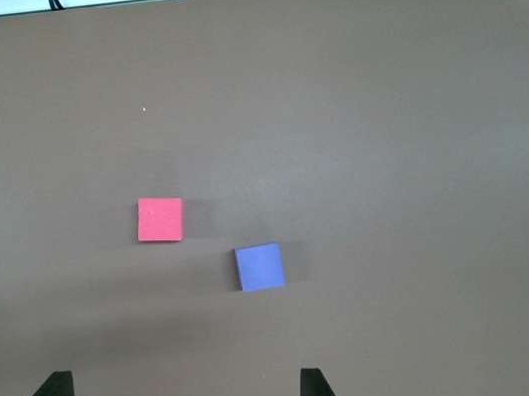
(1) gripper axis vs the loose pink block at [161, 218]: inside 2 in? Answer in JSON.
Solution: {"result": false}
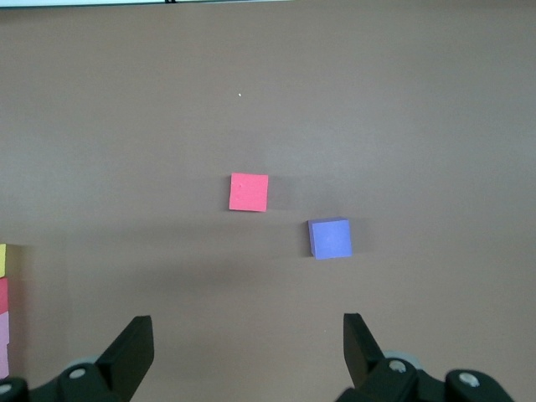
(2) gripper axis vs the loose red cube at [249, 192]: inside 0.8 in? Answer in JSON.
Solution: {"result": false}
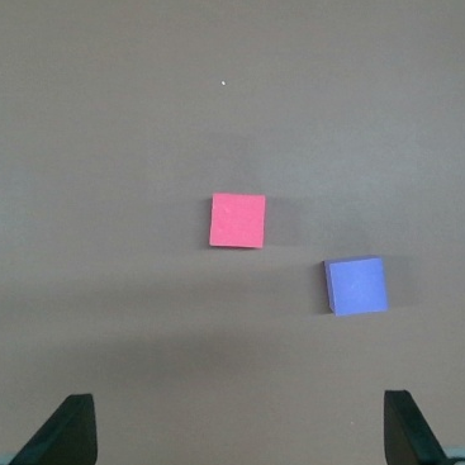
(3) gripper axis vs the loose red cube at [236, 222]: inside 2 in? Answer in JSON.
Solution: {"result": true}
